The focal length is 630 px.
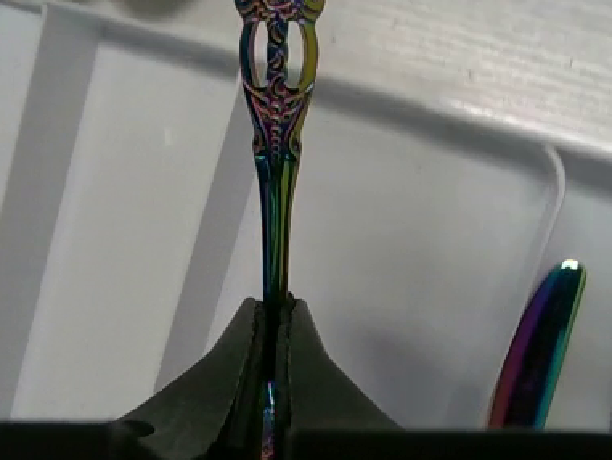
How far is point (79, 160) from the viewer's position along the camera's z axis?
256 millimetres

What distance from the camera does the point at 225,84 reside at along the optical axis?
0.232 metres

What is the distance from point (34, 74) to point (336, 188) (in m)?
0.115

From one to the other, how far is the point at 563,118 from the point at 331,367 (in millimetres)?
141

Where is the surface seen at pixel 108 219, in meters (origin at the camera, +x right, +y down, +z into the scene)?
(-0.079, -0.004, 0.253)

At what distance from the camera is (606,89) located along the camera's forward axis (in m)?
0.198

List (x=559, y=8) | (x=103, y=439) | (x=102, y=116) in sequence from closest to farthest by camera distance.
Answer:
(x=103, y=439), (x=559, y=8), (x=102, y=116)

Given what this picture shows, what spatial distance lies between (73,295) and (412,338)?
141mm

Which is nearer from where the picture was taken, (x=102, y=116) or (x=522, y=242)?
(x=522, y=242)

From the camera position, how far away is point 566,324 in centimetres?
19.8

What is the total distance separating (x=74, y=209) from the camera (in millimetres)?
258

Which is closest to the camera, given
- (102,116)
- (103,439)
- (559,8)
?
(103,439)

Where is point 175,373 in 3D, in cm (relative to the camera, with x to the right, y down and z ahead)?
(-4.7, 5.2, 22.7)

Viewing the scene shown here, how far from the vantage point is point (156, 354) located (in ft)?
0.815

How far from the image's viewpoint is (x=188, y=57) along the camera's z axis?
235mm

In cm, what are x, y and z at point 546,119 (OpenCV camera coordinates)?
(7.8, -3.5, 20.4)

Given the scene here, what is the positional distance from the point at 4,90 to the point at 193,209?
0.336ft

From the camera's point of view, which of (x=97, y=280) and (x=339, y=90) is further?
(x=97, y=280)

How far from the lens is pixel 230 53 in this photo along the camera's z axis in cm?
20.9

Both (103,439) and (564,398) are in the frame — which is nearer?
(103,439)

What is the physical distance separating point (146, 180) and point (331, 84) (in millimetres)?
86

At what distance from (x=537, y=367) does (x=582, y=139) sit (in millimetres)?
74

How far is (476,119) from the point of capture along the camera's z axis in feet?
0.562
